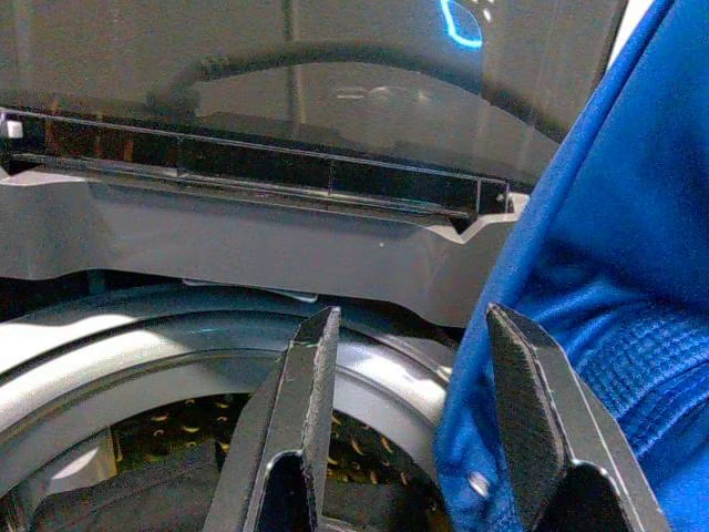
Input: Tell me how far it is between point (366, 294) and point (145, 270). In inches, please. Digits only.
Output: 5.9
Input: In the actual world, point (489, 92) is how far from point (196, 159), in inches? Digits only.
Output: 8.0
Input: Tell me the distance from the camera to point (466, 120). In inches, please. Digits only.
Output: 12.9
Input: What's the as-the-crow-flies distance from point (184, 188) to point (605, 19), in inches? Digits only.
Output: 11.3
